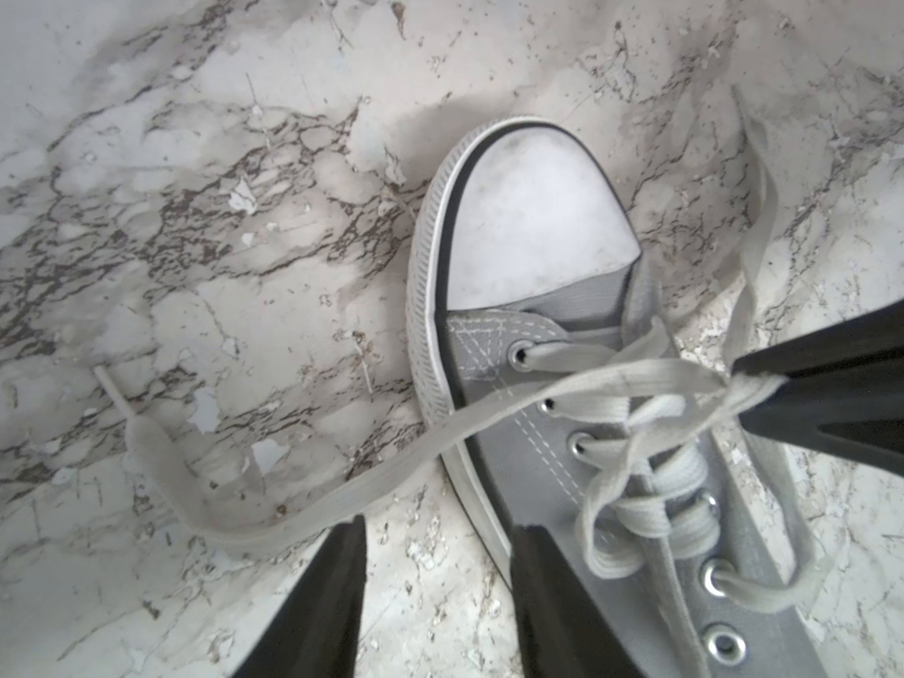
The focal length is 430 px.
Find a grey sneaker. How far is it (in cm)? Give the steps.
Position in the image: (532, 290)
Edge pixels: (454, 485), (714, 374)
Apparent size = √((714 − 454)² + (485 − 374)²) = 283 px
Actual size ≈ 8.0 cm
Distance from the camera = focal length × actual size ÷ apparent size = 430 × 8.0 ÷ 283 = 12.2 cm
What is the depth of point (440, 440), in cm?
13.2
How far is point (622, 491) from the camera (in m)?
0.122
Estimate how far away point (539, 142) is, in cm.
13.3
